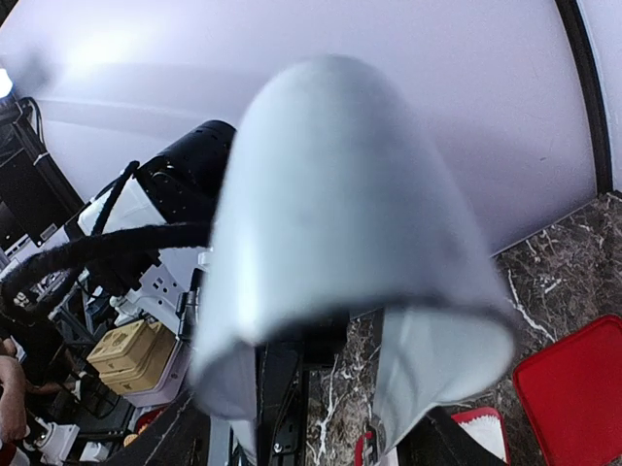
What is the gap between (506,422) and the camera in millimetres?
318

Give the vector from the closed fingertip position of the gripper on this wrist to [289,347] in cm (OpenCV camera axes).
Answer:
(-0.7, 1.0, 8.1)

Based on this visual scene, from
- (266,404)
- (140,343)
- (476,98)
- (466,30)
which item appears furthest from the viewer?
(140,343)

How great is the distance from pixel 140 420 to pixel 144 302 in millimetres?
496

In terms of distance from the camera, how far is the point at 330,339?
198mm

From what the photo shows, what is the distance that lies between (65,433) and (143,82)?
39.85 inches

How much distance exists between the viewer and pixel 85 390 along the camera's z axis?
224.9 cm

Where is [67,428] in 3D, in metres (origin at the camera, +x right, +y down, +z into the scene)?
(-0.721, 0.599, 0.724)

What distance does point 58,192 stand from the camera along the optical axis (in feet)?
1.98

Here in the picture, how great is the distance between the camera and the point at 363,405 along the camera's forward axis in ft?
1.52

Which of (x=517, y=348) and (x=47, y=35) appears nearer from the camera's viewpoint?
(x=517, y=348)

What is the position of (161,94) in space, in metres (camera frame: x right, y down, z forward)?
(-0.240, -0.239, 0.504)

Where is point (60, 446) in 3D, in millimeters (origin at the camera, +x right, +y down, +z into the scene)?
(-732, 644, 680)

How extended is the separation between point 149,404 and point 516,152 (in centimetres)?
98.6

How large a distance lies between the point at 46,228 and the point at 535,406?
1019 millimetres

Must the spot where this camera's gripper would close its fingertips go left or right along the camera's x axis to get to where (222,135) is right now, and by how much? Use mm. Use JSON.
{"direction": "left", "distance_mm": 63}

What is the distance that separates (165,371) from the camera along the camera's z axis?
71.7cm

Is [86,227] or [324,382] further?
[324,382]

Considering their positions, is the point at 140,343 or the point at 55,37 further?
the point at 140,343

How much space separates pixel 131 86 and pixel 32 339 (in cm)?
269.9

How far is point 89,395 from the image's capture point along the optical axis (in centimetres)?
225.4

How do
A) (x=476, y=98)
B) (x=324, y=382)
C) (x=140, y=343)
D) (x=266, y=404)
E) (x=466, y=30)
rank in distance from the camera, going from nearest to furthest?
(x=266, y=404) < (x=466, y=30) < (x=476, y=98) < (x=324, y=382) < (x=140, y=343)

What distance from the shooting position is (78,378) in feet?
7.43

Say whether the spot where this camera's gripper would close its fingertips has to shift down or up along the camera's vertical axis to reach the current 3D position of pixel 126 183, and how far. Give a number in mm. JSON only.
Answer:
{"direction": "up", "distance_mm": 95}

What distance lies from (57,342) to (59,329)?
0.608ft

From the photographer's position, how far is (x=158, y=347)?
29.13 inches

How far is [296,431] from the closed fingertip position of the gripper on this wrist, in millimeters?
467
